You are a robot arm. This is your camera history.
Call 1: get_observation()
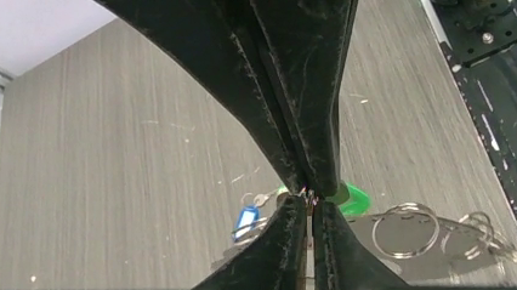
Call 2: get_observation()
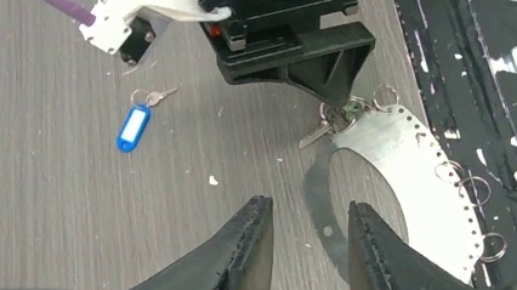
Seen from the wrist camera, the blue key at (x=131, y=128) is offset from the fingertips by 6.8 inches left.
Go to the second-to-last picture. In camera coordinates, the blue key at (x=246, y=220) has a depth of 22.8 inches.
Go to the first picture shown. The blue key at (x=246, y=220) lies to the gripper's left.
